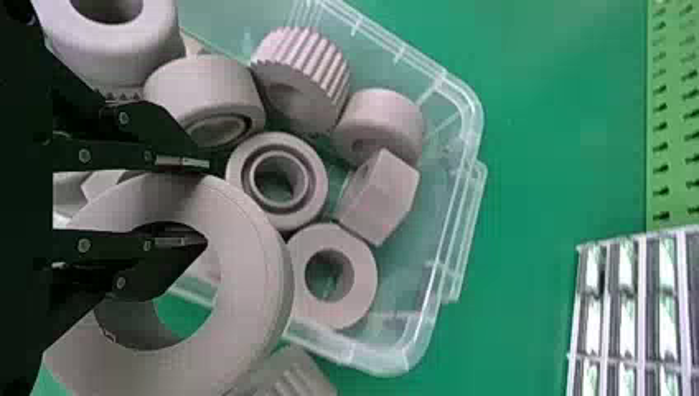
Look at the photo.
1. How far do you reckon the point at (119, 93) is from the point at (386, 215)?
(A) 83 millimetres (B) 473 millimetres (C) 265 millimetres (D) 149 millimetres
C
2. depth of the point at (155, 51)
(A) 159 millimetres (B) 290 millimetres
B
3. distance from camera to the point at (386, 215)?
(A) 489 millimetres (B) 346 millimetres (C) 245 millimetres (D) 174 millimetres
B
4. Is the separation between the point at (576, 269) and the camera under 900 millimetres?
(A) No (B) Yes
B
5. How far from the camera would you say the point at (622, 101) is?
(A) 174 millimetres (B) 443 millimetres (C) 278 millimetres (D) 708 millimetres
D
